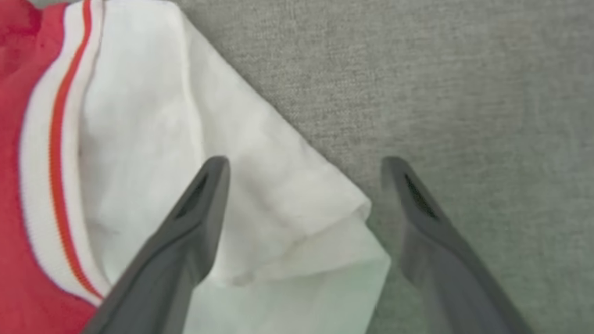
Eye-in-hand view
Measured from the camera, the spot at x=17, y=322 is 12.1 cm away.
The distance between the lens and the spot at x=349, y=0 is 12.5 cm.
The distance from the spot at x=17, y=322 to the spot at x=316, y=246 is 9.8 cm.
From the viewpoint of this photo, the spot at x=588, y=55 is 11.2 cm away.
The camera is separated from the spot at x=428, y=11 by 12.0 cm.
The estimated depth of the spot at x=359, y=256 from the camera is 11.7 cm.
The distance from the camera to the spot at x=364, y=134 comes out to 12.2 cm.
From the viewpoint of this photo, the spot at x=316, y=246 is 11.7 cm away.
